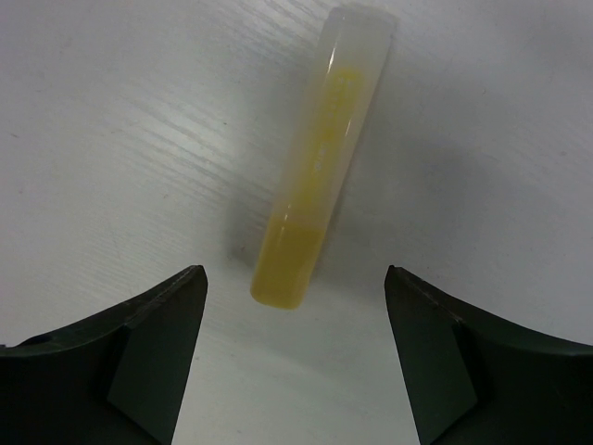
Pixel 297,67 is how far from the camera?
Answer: 13.3 cm
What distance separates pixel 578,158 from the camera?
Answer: 13.8 cm
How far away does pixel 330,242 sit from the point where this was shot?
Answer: 16.2 cm
